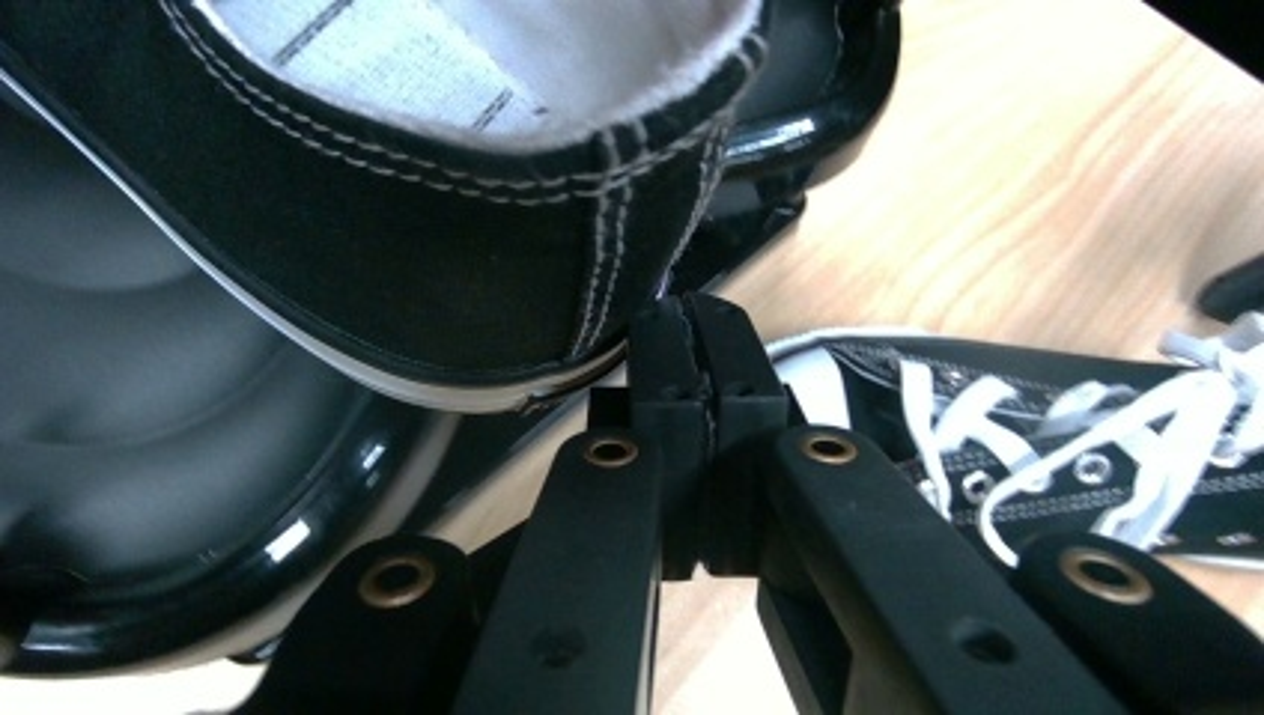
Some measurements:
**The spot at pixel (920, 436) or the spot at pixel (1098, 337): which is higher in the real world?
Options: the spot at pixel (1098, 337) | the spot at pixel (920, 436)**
the spot at pixel (920, 436)

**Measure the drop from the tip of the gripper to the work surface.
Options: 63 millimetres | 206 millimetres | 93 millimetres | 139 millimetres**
139 millimetres

